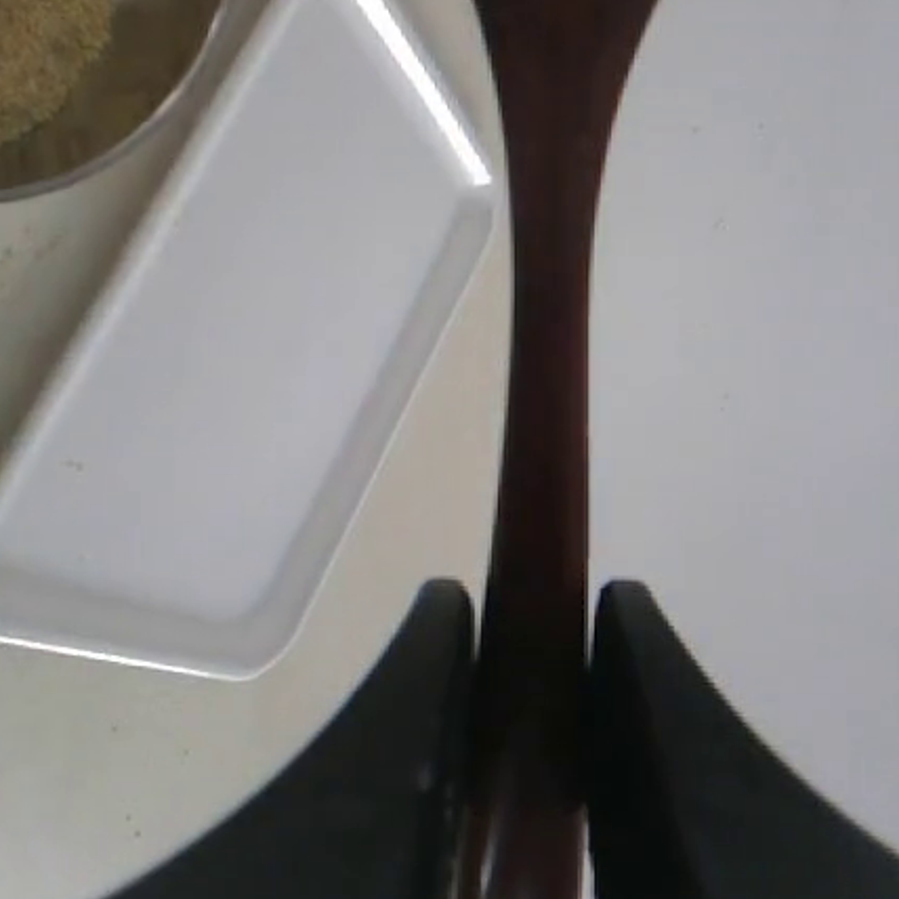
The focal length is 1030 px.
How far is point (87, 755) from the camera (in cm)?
38.3
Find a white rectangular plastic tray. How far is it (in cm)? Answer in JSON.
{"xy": [158, 524], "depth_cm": 37.9}
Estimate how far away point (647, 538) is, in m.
0.655
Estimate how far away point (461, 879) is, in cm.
9.6
